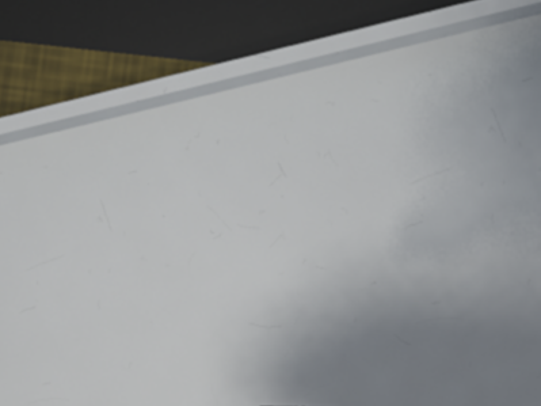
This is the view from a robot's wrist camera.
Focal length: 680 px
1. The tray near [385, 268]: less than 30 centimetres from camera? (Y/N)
Y.
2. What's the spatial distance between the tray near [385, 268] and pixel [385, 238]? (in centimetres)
1.1 centimetres.
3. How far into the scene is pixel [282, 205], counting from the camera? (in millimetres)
248 millimetres.
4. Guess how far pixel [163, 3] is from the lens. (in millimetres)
259 millimetres.
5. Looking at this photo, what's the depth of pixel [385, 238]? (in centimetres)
24.4 centimetres.
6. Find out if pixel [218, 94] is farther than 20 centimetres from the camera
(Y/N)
Y.
